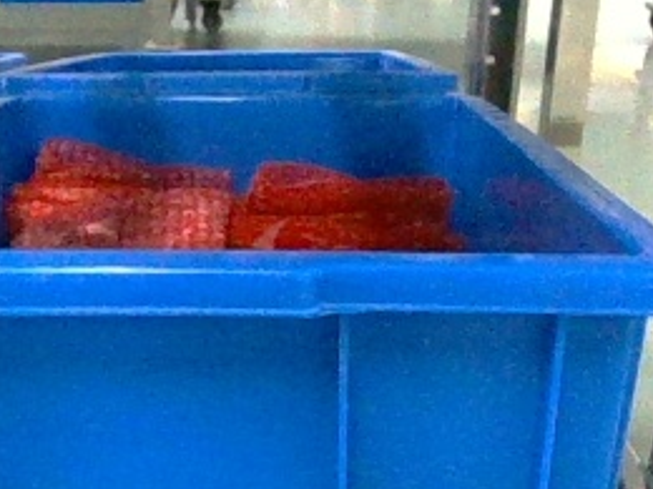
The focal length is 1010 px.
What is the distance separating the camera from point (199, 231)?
0.63 metres

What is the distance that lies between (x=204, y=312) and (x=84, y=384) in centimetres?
5.1

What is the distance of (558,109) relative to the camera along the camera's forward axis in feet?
3.41

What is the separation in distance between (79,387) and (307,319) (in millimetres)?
76

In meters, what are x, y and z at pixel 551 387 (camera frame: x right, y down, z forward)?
(0.071, 0.045, 0.315)

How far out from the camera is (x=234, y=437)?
32.0 cm

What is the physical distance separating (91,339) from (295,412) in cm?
6.8

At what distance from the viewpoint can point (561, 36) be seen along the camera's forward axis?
1017mm

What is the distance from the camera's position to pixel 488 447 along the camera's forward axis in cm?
32.3

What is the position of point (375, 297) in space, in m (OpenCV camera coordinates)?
(0.014, 0.016, 0.301)

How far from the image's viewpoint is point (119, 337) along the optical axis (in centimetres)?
30.9

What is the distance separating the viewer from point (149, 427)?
0.32 metres

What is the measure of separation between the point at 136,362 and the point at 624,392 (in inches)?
6.15

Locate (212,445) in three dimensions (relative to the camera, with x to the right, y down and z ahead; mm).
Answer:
(-37, 65, 321)

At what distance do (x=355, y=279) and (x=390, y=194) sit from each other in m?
0.38

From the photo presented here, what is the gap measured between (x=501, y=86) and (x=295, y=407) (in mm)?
778

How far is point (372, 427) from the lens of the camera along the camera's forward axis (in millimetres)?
320

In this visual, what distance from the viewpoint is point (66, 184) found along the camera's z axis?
0.71m
